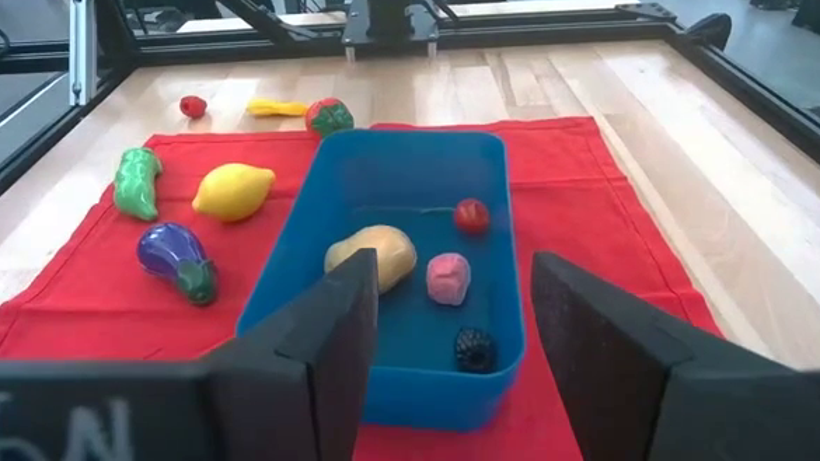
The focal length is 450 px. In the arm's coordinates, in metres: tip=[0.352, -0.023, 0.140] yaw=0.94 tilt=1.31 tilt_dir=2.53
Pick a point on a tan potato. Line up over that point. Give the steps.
Tan potato: pixel (381, 237)
Where the gripper would land: below the picture
Gap right in the picture ~ -0.035 m
Gap up in the picture ~ 0.141 m
Picture right, in the arm's axes = (cos(yaw), sin(yaw)) = (cos(0.94), sin(0.94)) = (0.590, 0.808)
Picture up, in the arm's axes = (-sin(yaw), cos(yaw)) = (-0.808, 0.590)
Move = gap right * picture right + gap up * picture up = -0.035 * (0.590, 0.808) + 0.141 * (-0.808, 0.590) = (-0.135, 0.055) m
New position = tip + move = (0.352, -0.023) + (-0.135, 0.055) = (0.217, 0.032) m
Length of the move = sqrt((-0.135)**2 + 0.055**2) = 0.146 m
Lined up to begin with (within 0.02 m)? 0.146 >= 0.02, so no
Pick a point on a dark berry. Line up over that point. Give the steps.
Dark berry: pixel (475, 346)
Where the gripper would land: below the picture
Gap right in the picture ~ 0.018 m
Gap up in the picture ~ 0.076 m
Picture right, in the arm's axes = (cos(yaw), sin(yaw)) = (cos(0.94), sin(0.94)) = (0.590, 0.808)
Picture up, in the arm's axes = (-sin(yaw), cos(yaw)) = (-0.808, 0.590)
Move = gap right * picture right + gap up * picture up = 0.018 * (0.590, 0.808) + 0.076 * (-0.808, 0.590) = (-0.051, 0.059) m
New position = tip + move = (0.352, -0.023) + (-0.051, 0.059) = (0.301, 0.036) m
Length of the move = sqrt((-0.051)**2 + 0.059**2) = 0.078 m
Lined up to begin with (within 0.02 m)? 0.078 >= 0.02, so no
